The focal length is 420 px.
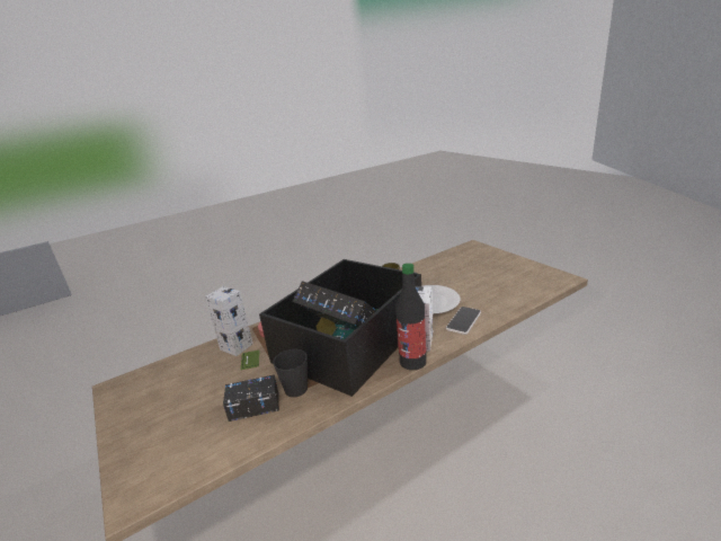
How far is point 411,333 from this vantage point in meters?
1.111

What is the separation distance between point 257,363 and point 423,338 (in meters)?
0.499

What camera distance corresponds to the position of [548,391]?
6.276ft

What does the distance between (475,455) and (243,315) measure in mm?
1052

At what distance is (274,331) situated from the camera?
1.175 m

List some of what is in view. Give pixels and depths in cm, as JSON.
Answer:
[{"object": "bottle", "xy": [410, 322], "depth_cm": 109.8}, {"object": "cup", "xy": [293, 377], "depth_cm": 107.2}, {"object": "box", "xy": [251, 398], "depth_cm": 104.0}]

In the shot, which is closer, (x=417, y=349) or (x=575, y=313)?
(x=417, y=349)

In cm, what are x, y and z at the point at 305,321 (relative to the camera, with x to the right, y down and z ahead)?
(-17.4, 16.3, 134.6)

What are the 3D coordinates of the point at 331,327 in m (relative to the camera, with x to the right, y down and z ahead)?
(-0.087, 0.173, 1.287)

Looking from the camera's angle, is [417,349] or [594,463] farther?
[594,463]

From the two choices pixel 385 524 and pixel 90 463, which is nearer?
pixel 385 524

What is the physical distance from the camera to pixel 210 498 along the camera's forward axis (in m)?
1.587

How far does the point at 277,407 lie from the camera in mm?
1067

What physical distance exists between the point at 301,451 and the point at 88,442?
0.994m

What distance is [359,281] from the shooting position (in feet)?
4.783

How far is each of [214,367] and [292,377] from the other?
1.066 ft

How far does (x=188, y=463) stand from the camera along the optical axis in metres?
0.951

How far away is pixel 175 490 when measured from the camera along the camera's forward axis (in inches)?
35.06
